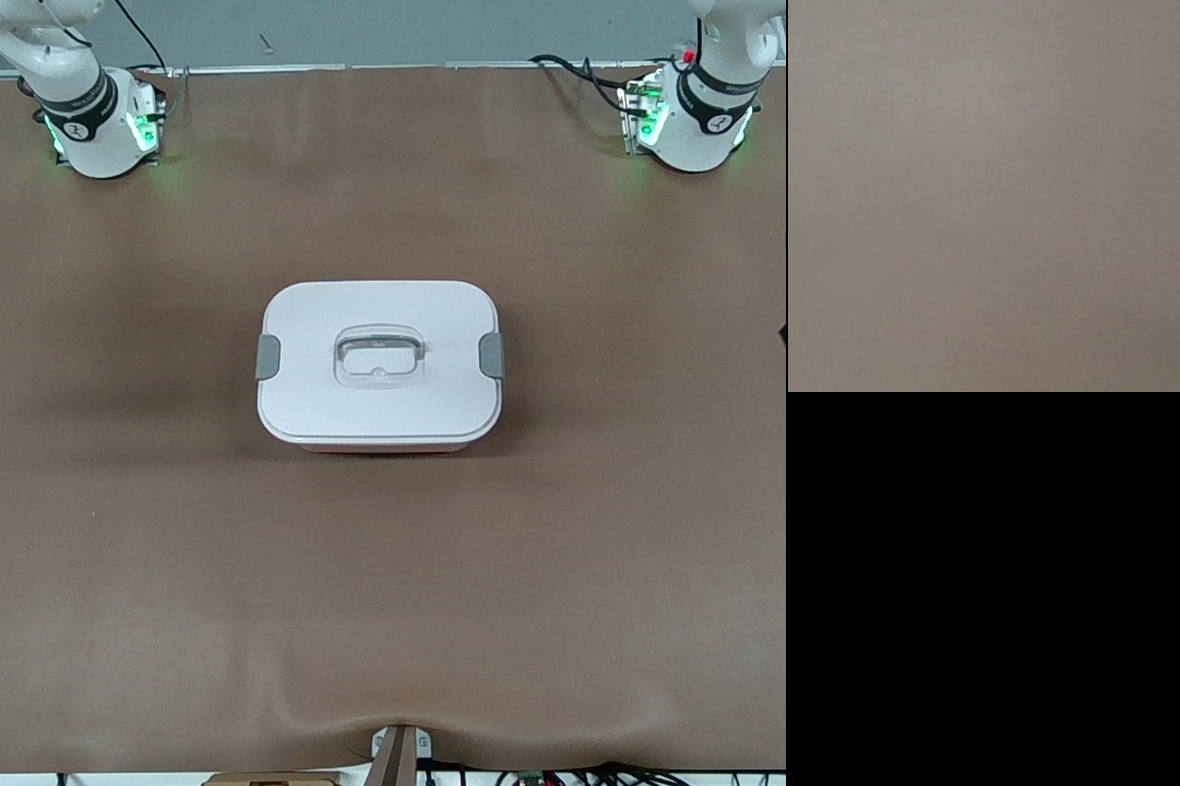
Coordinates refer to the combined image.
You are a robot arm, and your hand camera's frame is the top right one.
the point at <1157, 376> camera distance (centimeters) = 56.9
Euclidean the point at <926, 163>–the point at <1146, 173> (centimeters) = 19.7
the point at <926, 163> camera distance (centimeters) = 60.4
